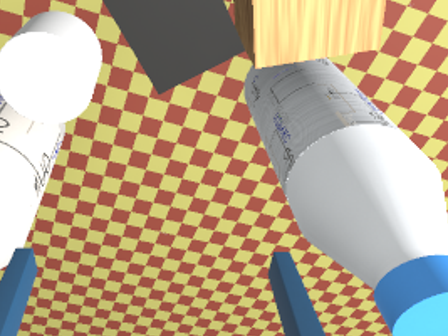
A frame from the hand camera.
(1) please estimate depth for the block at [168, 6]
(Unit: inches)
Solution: 7.6 in
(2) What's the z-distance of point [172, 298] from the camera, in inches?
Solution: 15.2 in
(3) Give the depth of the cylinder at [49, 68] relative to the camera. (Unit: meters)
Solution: 0.198 m
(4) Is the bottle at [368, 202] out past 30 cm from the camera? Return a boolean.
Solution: false
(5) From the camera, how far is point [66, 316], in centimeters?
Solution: 38.2 cm
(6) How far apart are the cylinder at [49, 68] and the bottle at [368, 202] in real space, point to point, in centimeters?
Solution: 16.1 cm
